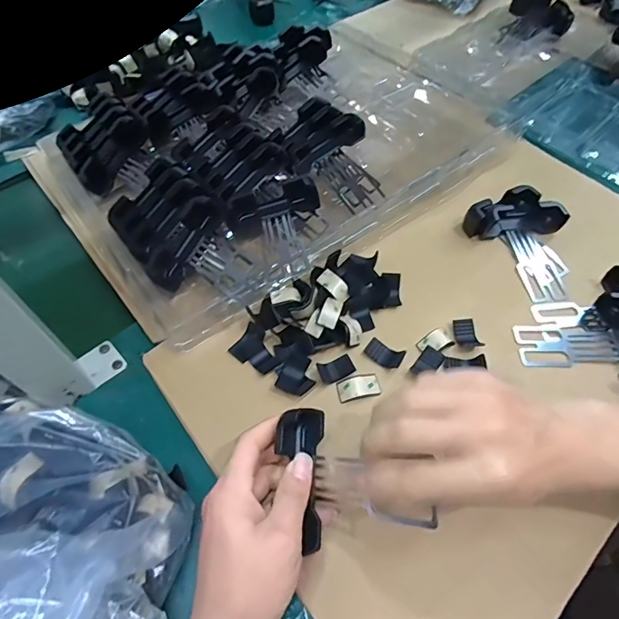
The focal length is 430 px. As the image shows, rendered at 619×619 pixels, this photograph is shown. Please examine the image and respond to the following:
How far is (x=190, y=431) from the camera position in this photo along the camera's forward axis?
377mm

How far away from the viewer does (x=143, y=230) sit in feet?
1.462

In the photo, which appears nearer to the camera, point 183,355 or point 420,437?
point 420,437

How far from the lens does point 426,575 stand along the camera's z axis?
1.065ft

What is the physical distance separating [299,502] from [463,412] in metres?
0.127

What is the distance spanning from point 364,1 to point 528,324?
31.66 inches

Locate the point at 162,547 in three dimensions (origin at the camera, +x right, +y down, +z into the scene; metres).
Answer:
(-0.101, 0.163, 0.294)

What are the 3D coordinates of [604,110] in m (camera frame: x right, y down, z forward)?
(0.466, -0.315, 0.680)

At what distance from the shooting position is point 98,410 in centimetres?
38.8

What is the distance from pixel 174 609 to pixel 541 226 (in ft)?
1.716

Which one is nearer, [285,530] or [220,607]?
[220,607]

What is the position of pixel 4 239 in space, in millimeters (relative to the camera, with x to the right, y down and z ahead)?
(-367, -84, 517)

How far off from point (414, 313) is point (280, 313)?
13.8 cm

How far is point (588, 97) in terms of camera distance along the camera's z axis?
2.257 feet

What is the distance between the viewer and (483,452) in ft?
0.805

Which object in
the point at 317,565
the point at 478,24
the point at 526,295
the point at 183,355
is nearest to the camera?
the point at 317,565

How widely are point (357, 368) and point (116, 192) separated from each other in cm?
36.0

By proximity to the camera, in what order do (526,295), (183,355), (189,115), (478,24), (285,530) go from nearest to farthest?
(285,530) < (183,355) < (526,295) < (189,115) < (478,24)

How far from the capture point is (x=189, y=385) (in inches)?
15.71

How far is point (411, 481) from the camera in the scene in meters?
0.257

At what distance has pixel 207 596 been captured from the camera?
258 millimetres

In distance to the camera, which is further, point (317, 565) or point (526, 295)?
point (526, 295)

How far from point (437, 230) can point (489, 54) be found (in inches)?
18.35
